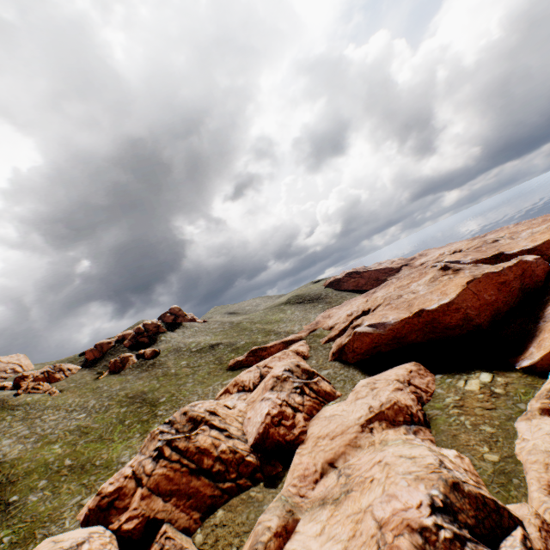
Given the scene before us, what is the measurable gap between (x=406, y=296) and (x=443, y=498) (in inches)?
1698

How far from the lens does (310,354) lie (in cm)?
5572

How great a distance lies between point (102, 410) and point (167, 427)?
27.0 m

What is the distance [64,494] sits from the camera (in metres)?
32.9

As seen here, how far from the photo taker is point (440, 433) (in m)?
28.9

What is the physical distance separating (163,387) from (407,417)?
4534cm

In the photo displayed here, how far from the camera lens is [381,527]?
17.5 m

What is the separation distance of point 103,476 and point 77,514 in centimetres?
467

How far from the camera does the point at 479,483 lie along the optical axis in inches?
898

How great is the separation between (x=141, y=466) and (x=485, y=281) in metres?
54.8

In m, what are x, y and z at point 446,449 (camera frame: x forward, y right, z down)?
(26.59, 16.58, 16.83)

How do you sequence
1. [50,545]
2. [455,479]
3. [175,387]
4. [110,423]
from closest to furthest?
[455,479]
[50,545]
[110,423]
[175,387]

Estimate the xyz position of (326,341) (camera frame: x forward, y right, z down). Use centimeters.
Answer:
(5803, 1079, 1405)

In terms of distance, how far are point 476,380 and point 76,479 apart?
52.8 metres

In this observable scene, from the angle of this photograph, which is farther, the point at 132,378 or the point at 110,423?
the point at 132,378

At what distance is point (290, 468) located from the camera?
1141 inches

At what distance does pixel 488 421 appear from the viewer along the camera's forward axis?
95.2 feet

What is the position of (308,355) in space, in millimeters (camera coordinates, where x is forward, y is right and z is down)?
(55406, 6839, 16189)

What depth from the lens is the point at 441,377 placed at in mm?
38094

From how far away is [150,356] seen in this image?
68875 mm

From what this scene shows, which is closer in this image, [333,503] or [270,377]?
[333,503]

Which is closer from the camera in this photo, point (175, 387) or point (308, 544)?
point (308, 544)

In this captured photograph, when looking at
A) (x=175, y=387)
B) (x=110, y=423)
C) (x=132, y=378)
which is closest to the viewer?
(x=110, y=423)
